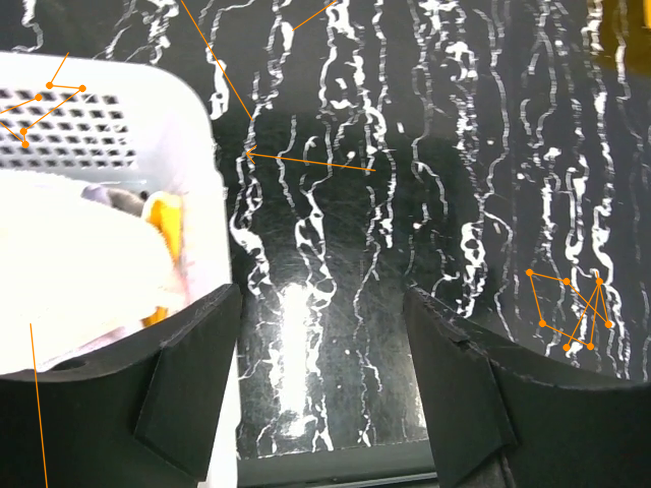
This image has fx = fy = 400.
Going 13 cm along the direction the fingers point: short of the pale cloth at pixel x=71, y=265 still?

no

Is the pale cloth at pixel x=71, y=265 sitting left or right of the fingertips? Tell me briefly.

The pale cloth at pixel x=71, y=265? left.

